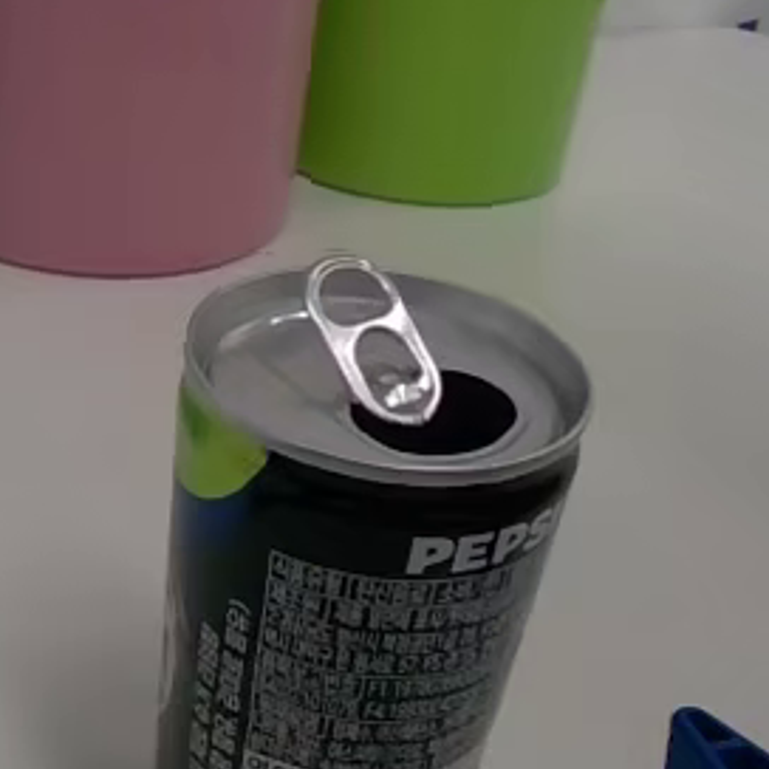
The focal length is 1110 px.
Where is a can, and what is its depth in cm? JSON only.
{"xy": [360, 646], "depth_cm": 13.7}
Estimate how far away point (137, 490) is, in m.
0.287
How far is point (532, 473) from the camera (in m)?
0.128
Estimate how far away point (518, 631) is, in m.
0.151
